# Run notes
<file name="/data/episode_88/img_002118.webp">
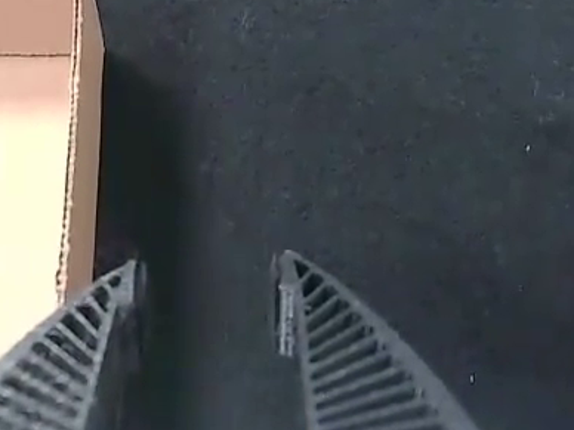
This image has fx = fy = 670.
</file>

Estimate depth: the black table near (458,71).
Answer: Around 0.238 m.
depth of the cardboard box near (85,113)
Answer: It's 0.173 m away.
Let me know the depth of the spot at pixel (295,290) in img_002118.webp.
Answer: The depth is 0.124 m.
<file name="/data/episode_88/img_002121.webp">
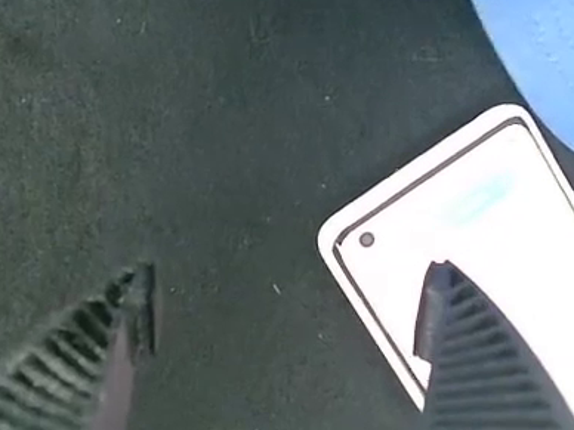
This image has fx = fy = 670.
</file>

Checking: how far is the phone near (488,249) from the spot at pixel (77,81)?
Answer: Estimated: 0.134 m.
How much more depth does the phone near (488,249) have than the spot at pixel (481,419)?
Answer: About 0.122 m.
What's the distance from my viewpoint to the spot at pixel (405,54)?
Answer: Its depth is about 0.201 m.
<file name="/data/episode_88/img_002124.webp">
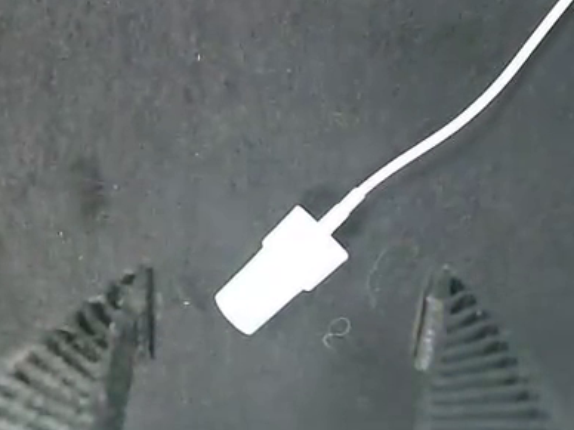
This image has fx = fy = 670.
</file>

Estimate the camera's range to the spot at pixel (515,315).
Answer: It's roughly 0.242 m from the lens.
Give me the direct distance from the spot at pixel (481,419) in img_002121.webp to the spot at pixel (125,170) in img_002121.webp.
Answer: My estimate is 0.125 m.
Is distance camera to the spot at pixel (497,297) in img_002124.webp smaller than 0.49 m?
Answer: yes
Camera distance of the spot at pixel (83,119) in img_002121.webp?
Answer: 0.184 m from the camera.
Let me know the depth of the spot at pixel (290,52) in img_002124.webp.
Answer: Estimated at 0.213 m.
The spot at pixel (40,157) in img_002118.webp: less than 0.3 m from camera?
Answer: yes
